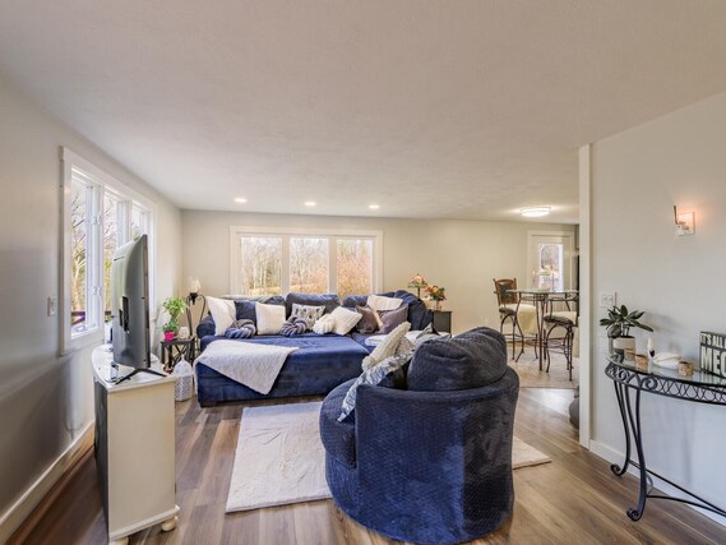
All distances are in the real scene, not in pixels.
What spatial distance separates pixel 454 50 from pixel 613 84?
3.15ft

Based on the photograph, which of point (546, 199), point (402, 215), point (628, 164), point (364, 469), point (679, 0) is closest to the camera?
point (679, 0)

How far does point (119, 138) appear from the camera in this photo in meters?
2.56

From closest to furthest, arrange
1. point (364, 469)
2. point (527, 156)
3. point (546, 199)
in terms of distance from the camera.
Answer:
point (364, 469), point (527, 156), point (546, 199)

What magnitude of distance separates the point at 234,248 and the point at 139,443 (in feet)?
14.1

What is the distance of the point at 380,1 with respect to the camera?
126 centimetres

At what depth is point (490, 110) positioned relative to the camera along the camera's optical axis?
2.14 metres

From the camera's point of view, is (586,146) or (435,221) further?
(435,221)

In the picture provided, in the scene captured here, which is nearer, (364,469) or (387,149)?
(364,469)

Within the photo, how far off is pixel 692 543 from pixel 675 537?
0.06 m

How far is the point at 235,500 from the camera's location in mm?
2049

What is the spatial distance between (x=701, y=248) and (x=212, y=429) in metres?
3.68

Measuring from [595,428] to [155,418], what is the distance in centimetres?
300

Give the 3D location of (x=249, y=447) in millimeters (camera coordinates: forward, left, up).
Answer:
(2684, 866, -1331)

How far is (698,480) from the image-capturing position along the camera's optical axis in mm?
2086

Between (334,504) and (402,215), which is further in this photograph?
(402,215)

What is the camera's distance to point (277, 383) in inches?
143

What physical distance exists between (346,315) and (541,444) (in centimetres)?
279

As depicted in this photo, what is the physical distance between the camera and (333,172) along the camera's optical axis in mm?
3507

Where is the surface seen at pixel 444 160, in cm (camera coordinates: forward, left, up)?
(310, -71, 98)

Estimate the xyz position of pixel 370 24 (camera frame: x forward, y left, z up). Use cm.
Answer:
(138, -3, 96)

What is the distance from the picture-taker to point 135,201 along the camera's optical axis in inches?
142

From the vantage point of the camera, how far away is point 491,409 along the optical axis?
70.5 inches
